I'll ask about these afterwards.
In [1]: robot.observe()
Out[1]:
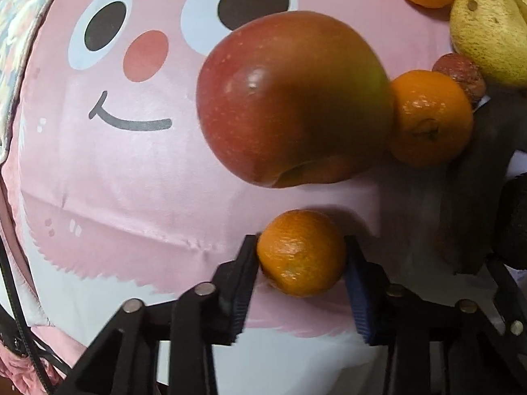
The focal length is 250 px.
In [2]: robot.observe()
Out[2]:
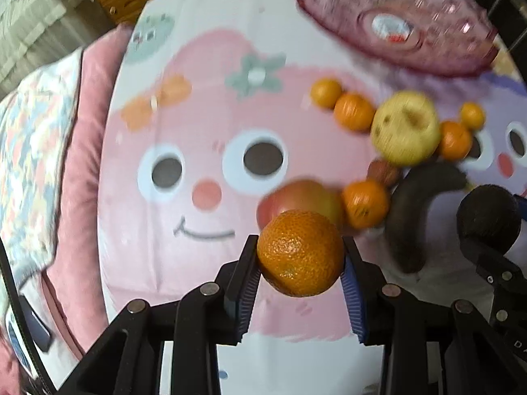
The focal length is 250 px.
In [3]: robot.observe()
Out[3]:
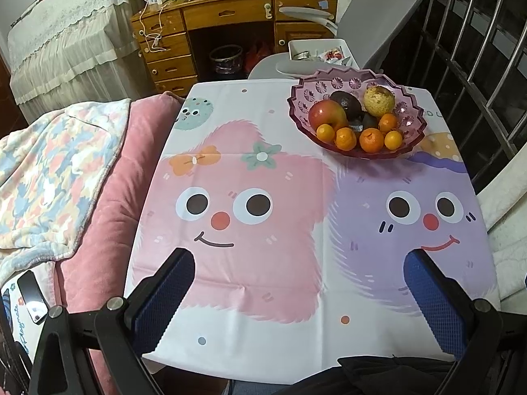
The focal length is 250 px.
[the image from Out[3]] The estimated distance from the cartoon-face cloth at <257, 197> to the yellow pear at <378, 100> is 29.9 cm.
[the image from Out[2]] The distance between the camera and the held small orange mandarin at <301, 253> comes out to 9.1 cm.
